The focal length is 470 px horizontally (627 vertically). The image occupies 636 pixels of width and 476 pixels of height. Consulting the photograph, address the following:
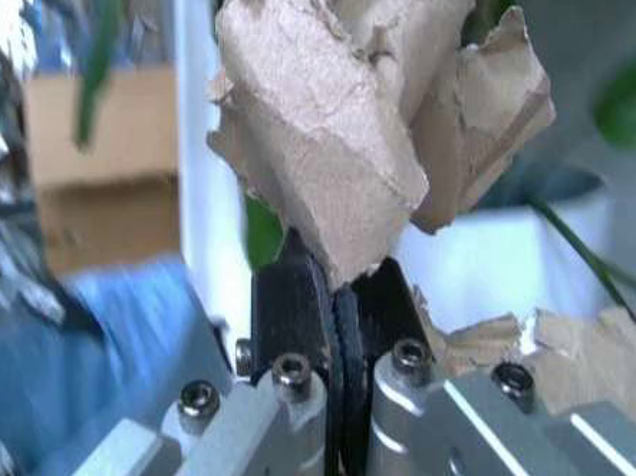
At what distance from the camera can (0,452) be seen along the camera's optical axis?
1.001 ft

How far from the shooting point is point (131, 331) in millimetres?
346

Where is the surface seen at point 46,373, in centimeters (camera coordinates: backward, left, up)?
(-33.1, 20.7, -7.7)

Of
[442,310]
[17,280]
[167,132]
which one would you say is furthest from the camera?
[167,132]

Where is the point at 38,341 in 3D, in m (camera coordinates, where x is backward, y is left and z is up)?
(-0.330, 0.212, -0.059)

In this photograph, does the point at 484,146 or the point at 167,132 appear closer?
the point at 484,146

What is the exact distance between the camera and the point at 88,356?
1.132ft

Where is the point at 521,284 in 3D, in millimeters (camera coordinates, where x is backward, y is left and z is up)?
(-408, -168, -29)

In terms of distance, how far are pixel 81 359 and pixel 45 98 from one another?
0.69 metres

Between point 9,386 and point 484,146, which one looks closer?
point 484,146

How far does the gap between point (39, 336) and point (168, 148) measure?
63.7 centimetres

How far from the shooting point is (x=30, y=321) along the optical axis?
32.7 centimetres

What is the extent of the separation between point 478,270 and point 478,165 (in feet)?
0.90

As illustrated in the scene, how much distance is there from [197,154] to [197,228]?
10.6 centimetres

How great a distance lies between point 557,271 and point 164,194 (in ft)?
2.58

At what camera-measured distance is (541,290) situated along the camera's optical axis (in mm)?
412

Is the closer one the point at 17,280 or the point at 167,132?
the point at 17,280

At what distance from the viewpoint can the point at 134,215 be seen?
965mm

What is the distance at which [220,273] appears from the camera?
0.86 metres

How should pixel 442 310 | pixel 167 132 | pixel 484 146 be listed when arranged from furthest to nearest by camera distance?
pixel 167 132, pixel 442 310, pixel 484 146

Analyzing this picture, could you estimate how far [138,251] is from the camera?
3.257ft

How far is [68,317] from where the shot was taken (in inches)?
13.23

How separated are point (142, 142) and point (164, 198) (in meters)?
0.11
